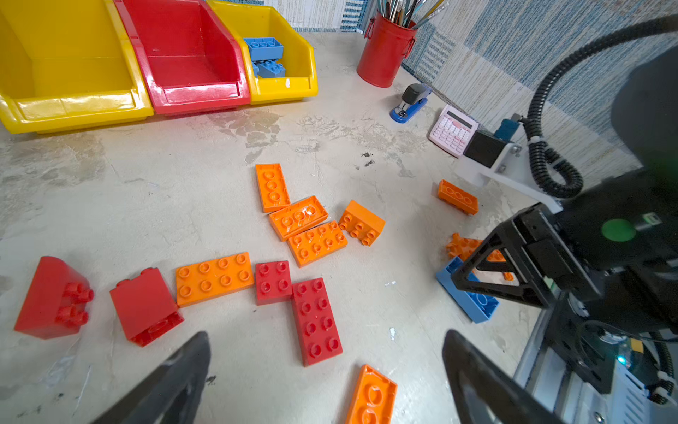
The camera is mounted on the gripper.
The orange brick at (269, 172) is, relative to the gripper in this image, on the left.
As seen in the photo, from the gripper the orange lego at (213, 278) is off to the left.
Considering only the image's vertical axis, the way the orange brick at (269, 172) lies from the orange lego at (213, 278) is up.
